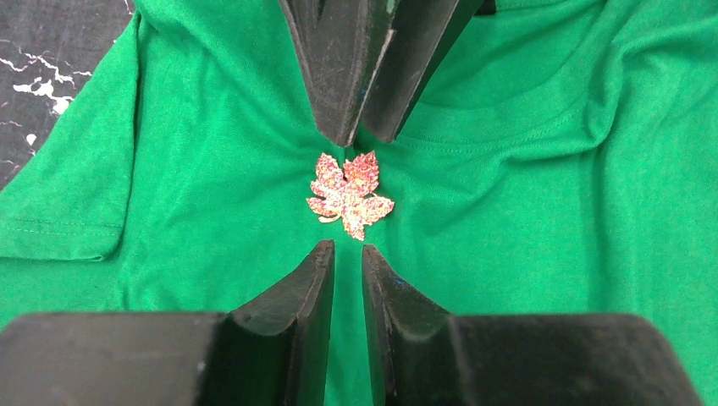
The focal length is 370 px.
- Guess how far the point at <427, 311> is from the lens.
- I'd estimate 7.9 cm.
- Work out which of the point at <711, 264> and the point at <23, 92> is closer to the camera.
- The point at <711, 264> is closer to the camera.
- What is the depth value of the point at <256, 254>?
- 18.8 cm.
- The point at <557, 22> to the point at <555, 134>, how far?
- It's about 5.8 cm.
- Checking: how far is the point at <23, 92> from the point at <216, 74>?
- They're about 12.7 cm apart.
- How far off is the point at <555, 134> from whoever took this picture?
- It's about 17.1 cm away.
